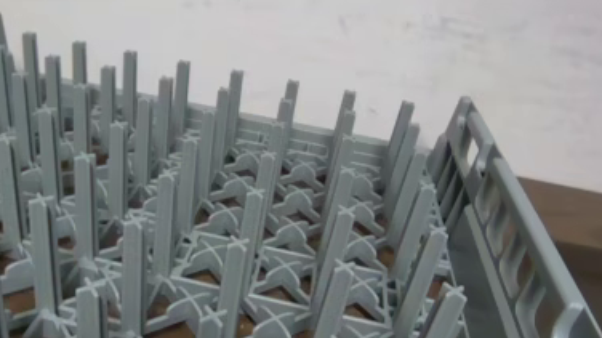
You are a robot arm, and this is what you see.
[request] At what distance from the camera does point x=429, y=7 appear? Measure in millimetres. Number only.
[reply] 558
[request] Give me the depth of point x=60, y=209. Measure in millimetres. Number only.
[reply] 374
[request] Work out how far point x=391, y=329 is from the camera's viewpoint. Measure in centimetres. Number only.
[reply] 33.5
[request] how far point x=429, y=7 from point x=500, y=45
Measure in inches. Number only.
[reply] 3.2
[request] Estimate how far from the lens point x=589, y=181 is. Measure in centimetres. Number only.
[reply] 61.9
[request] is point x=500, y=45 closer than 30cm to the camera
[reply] no
